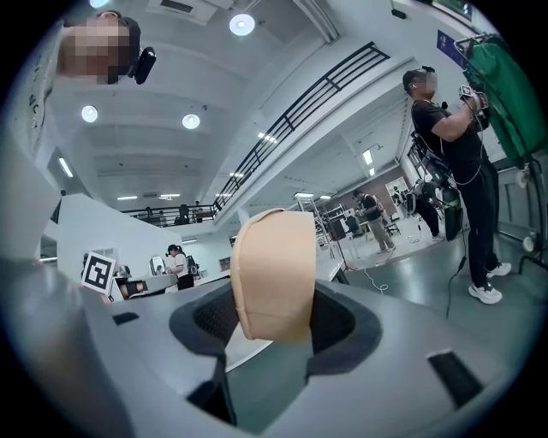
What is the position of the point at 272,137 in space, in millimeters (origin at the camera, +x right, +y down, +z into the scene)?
(-16, -1972, 2913)

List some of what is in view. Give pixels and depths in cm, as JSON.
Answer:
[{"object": "container", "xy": [275, 273], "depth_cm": 9.4}]

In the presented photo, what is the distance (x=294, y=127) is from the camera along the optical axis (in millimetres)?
2471

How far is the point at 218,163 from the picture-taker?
504.7 centimetres

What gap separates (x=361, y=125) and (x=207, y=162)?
6141mm

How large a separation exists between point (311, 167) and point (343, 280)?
332.7 centimetres

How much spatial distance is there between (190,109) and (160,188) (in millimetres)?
4943

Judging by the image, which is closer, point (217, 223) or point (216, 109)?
point (216, 109)

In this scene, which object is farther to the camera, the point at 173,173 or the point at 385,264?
the point at 173,173

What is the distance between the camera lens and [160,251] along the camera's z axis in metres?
2.756

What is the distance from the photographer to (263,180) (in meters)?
3.063

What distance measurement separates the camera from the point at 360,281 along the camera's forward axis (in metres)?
1.475

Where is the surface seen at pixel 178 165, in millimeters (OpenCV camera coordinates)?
(-4554, -2465, 5165)

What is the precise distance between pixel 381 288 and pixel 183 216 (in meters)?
6.463

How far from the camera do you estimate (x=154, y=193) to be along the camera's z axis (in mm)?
5856

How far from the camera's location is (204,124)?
154.61 inches

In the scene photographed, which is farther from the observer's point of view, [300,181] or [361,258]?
[300,181]

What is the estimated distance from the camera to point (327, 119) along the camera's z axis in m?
1.794
